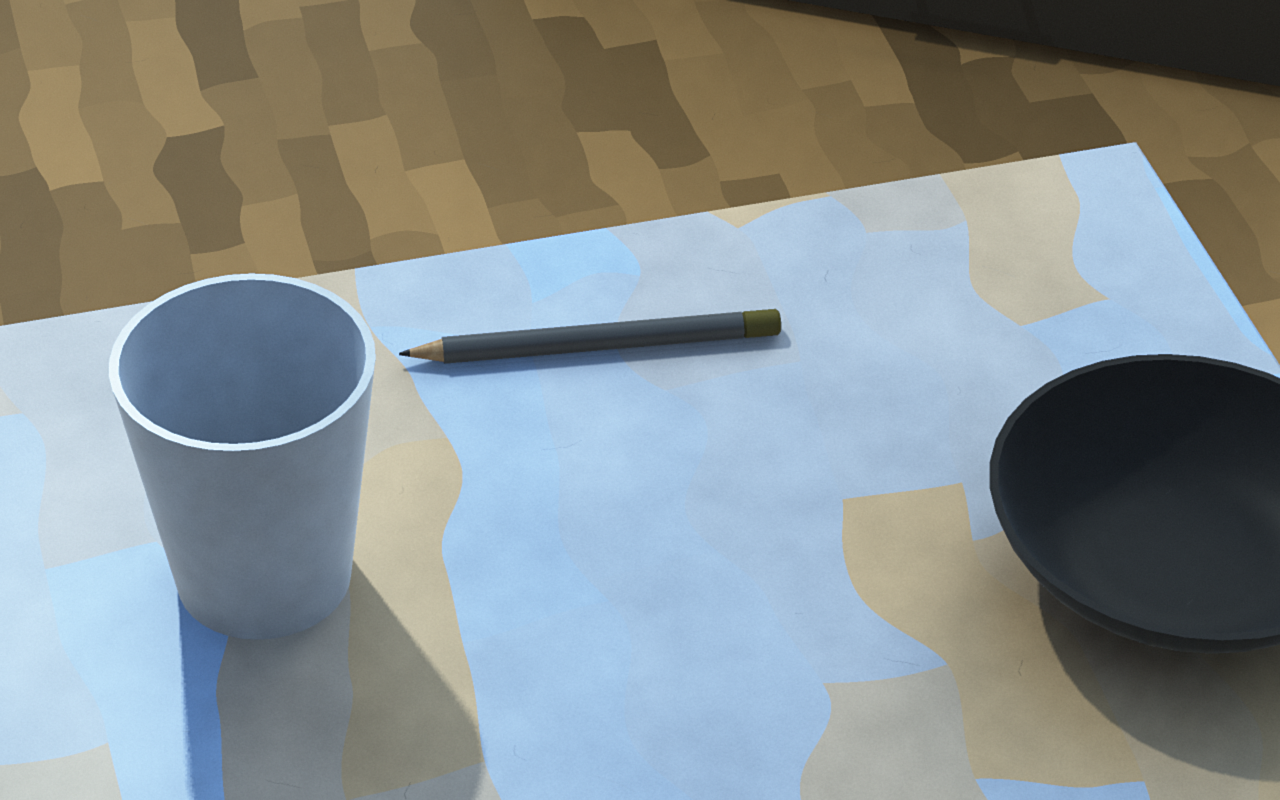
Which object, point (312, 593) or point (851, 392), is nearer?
point (312, 593)

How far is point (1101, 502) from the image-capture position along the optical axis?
103.1 cm

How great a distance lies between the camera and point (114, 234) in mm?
2107

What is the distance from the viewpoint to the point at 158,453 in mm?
920

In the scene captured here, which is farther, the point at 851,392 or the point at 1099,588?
the point at 851,392

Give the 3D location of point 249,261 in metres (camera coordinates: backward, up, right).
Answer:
(-2.088, 0.097, -0.275)

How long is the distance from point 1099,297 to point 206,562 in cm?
36.4

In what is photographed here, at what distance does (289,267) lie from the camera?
2.084m

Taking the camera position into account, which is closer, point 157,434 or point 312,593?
point 157,434

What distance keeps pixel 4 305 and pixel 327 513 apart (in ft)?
3.791

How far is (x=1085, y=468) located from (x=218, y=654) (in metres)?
0.306

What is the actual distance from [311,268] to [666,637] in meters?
1.136

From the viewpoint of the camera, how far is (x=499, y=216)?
212.9 cm

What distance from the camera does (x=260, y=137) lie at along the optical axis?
2.193 metres

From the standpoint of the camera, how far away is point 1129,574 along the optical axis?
1.006m

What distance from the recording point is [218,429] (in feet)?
3.267

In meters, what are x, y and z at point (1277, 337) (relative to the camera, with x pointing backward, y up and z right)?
(-2.046, 0.043, 0.440)
